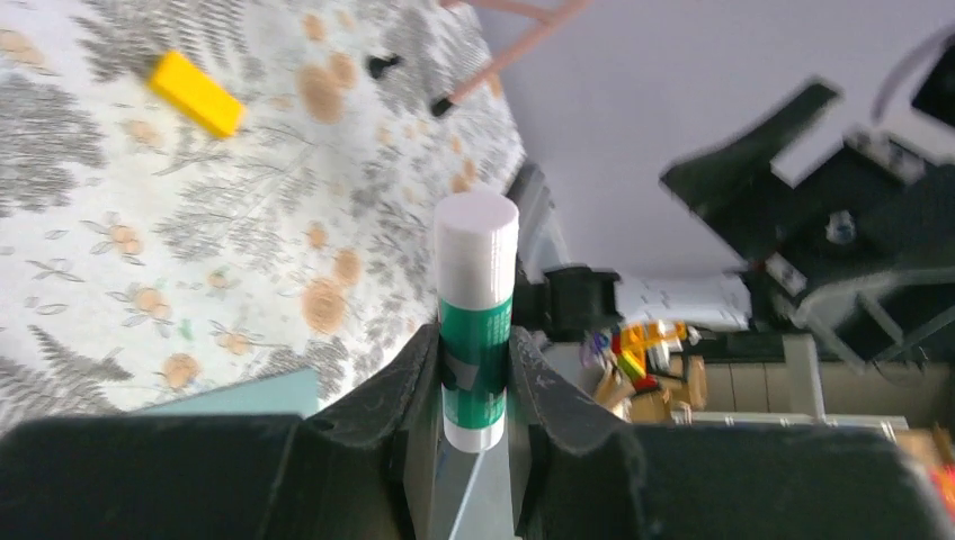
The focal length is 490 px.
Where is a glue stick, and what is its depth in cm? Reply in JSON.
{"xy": [475, 216], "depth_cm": 10.9}
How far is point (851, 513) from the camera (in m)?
0.030
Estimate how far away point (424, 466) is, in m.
0.101
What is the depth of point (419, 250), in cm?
49.3
